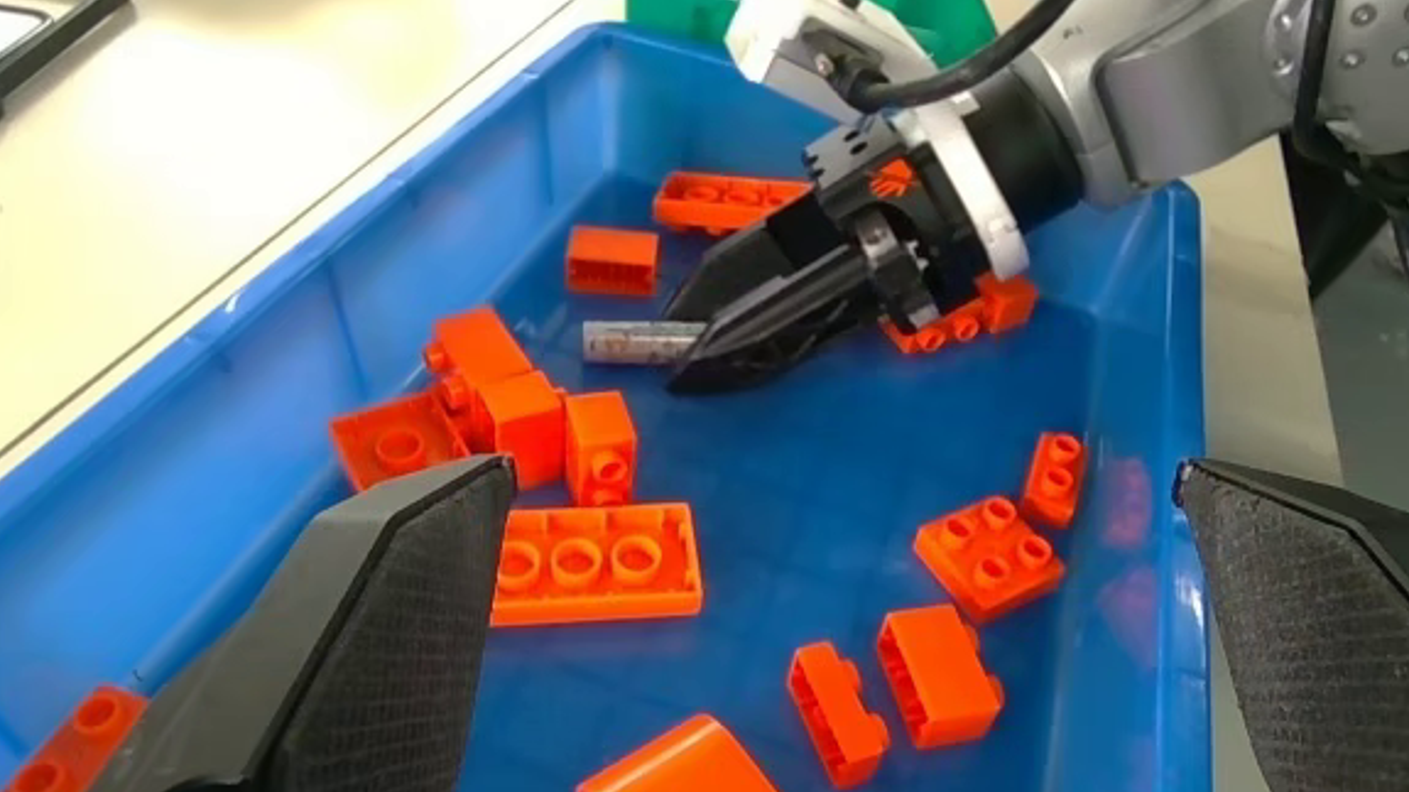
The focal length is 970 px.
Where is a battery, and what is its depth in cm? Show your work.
Location: (633, 342)
Edges: (581, 344), (692, 344)
Size in pixels = 692 − 581 = 111 px
True size ≈ 3.3 cm
Depth = focal length × true size / size in pixels = 970 × 3.3 / 111 = 28.8 cm
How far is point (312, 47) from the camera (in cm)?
43.9
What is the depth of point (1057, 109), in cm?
25.5
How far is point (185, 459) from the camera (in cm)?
21.0
